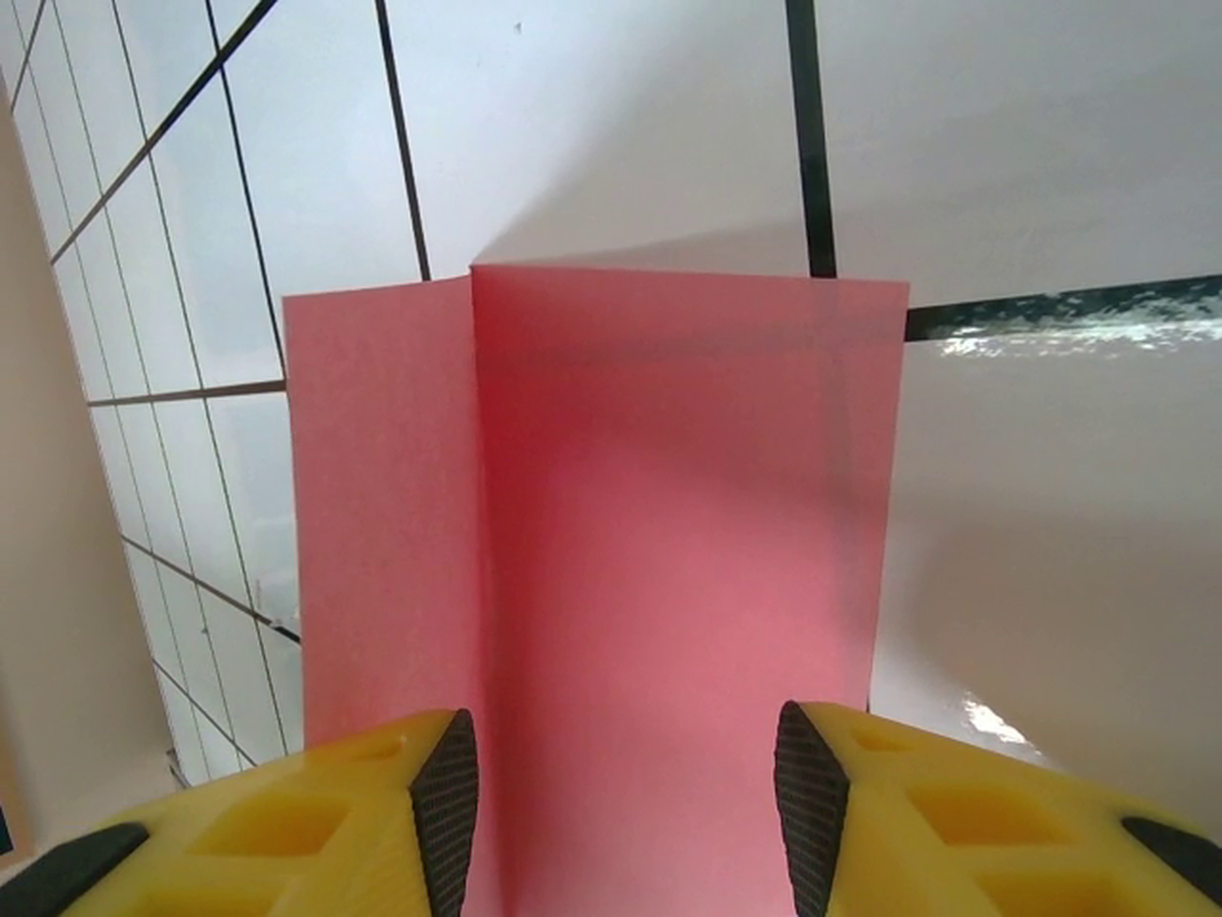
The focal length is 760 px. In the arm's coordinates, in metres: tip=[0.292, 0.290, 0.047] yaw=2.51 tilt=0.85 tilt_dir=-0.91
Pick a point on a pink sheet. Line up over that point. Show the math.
Pink sheet: at (673, 449)
Where the gripper would land: (785, 654)
Error right in the image: about -0.022 m
Error up in the image: about 0.028 m
Image right, in the arm's axes = (cos(yaw), sin(yaw)) = (cos(2.51), sin(2.51)) = (-0.807, 0.590)
Image up, in the arm's axes = (-sin(yaw), cos(yaw)) = (-0.590, -0.807)
Move = error right * image right + error up * image up = -0.022 * (-0.807, 0.590) + 0.028 * (-0.590, -0.807) = (0.001, -0.036) m
Goal = tip + move = (0.292, 0.290) + (0.001, -0.036) = (0.293, 0.254) m
Distance to move = sqrt(0.001^2 + (-0.036)^2) = 0.036 m
Lined up before the move (within 0.02 m)? 0.036 >= 0.02, so no
